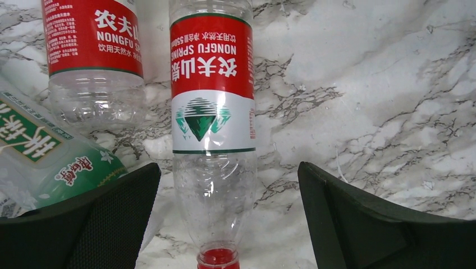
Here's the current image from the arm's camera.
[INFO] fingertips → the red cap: 0.08 m.
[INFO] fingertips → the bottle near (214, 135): 0.02 m.
